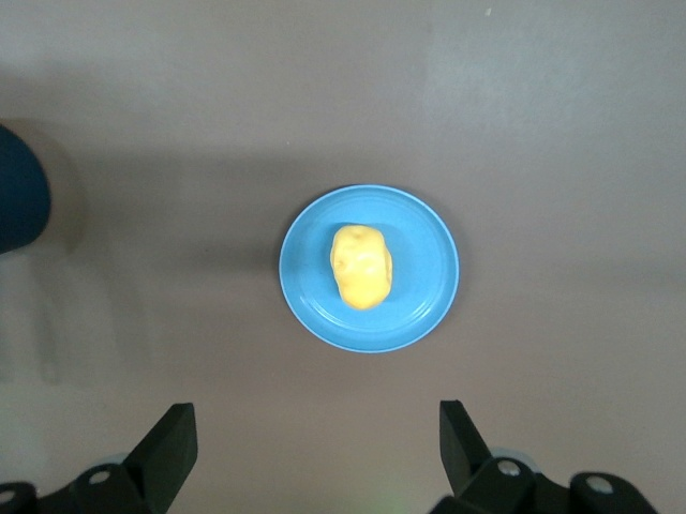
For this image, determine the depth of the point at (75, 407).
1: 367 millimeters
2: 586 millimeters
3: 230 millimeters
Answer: 2
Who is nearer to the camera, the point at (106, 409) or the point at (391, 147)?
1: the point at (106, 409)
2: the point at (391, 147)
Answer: 2
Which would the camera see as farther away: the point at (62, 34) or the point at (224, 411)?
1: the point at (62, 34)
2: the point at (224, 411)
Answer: 2
